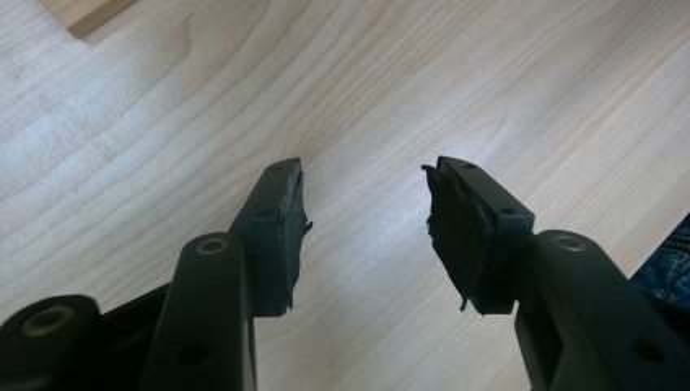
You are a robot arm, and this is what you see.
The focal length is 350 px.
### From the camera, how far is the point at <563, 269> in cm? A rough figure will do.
7

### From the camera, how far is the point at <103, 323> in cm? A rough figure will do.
6

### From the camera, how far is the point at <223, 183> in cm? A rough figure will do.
16

